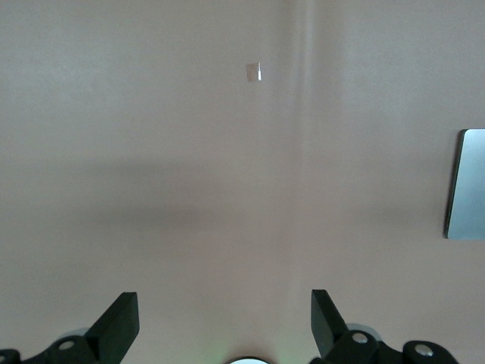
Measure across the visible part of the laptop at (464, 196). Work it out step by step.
Real size ≈ 21.2 cm
Opposite edges: (464, 130), (464, 240)
Size in the image = 240 - 130 = 110 px
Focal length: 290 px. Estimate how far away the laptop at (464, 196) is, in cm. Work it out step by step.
Depth = focal length × real size / size in the image = 290 × 21.2 / 110 = 55.9 cm
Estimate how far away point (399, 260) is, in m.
0.583
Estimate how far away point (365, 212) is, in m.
0.561
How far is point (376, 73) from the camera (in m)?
0.500
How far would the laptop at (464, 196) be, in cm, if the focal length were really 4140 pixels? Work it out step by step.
Depth = focal length × real size / size in the image = 4140 × 21.2 / 110 = 797.9 cm
